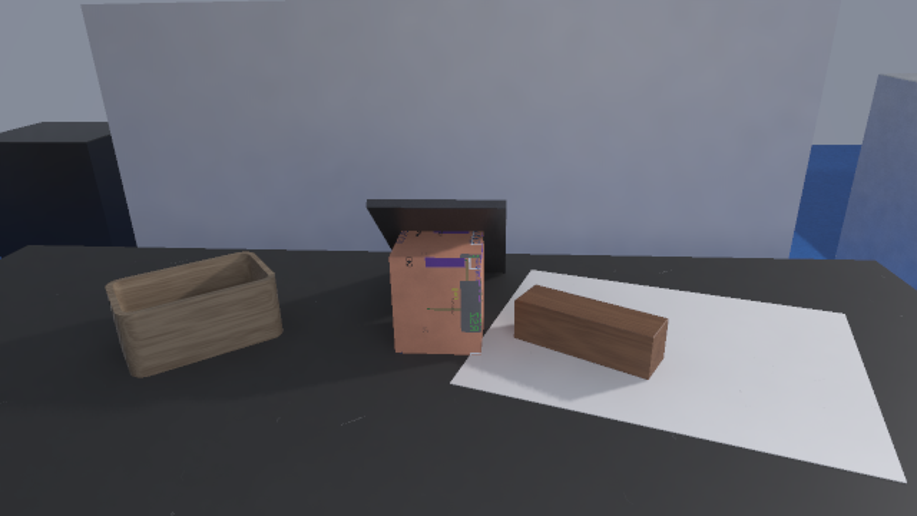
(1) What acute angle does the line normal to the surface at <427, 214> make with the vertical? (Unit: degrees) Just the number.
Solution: 41
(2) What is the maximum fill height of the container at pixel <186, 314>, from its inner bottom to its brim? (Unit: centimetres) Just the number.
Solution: 6
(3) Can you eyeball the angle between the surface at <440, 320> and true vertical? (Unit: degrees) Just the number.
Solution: 0
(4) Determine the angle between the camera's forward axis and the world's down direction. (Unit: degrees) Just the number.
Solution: 67
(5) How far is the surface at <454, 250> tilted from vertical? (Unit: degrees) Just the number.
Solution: 90
